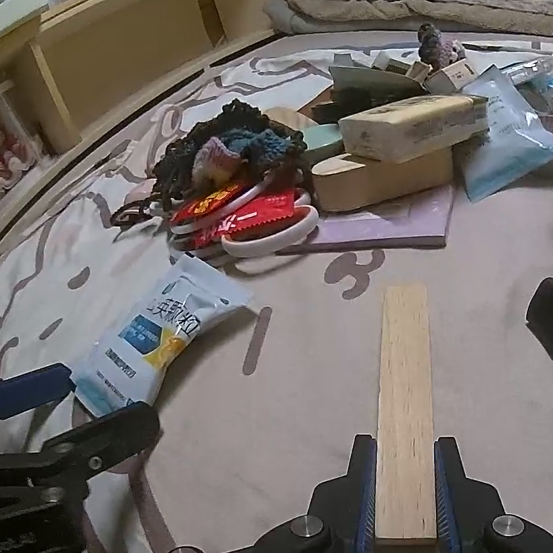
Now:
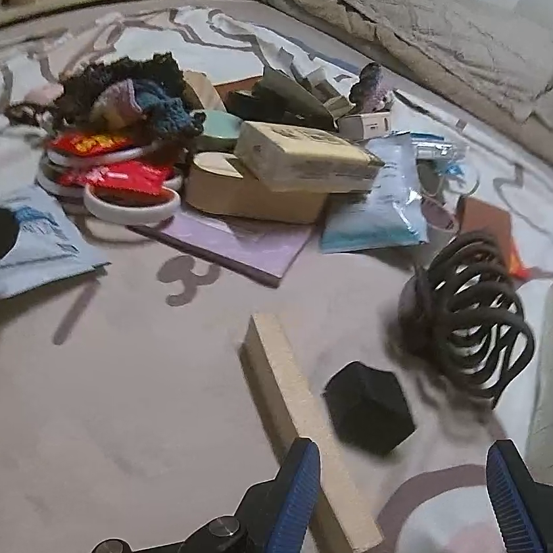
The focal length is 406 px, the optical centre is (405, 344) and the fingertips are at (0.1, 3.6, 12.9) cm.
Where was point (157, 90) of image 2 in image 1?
[244, 133]
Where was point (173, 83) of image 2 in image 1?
[254, 120]
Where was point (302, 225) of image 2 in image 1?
[442, 186]
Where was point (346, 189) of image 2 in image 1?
[466, 136]
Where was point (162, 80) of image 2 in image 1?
[243, 124]
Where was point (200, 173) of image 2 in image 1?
[324, 180]
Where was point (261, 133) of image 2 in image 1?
[361, 120]
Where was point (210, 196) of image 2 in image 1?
[343, 196]
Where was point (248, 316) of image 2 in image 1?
[427, 281]
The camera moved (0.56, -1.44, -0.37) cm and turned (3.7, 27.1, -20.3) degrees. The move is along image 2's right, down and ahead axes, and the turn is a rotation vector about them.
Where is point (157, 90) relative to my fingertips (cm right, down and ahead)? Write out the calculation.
Match in image 1: (244, 133)
Lens distortion: too large to triangulate
Depth ≈ 16.4 cm
Right of the camera ≈ -14.1 cm
Down from the camera ≈ -14.4 cm
From the fingertips = (right, down, depth) - fingertips = (-14.1, -14.4, 16.4) - (0.1, 3.6, 12.9) = (-14.2, -18.0, 3.5) cm
Would the fingertips close on that exact spot? no
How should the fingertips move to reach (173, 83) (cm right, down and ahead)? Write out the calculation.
Match in image 1: (254, 120)
Lens distortion: too large to triangulate
Depth ≈ 16.9 cm
Right of the camera ≈ -13.4 cm
Down from the camera ≈ -15.1 cm
From the fingertips = (right, down, depth) - fingertips = (-13.4, -15.1, 16.9) - (0.1, 3.6, 12.9) = (-13.5, -18.7, 4.0) cm
Would the fingertips close on that exact spot? no
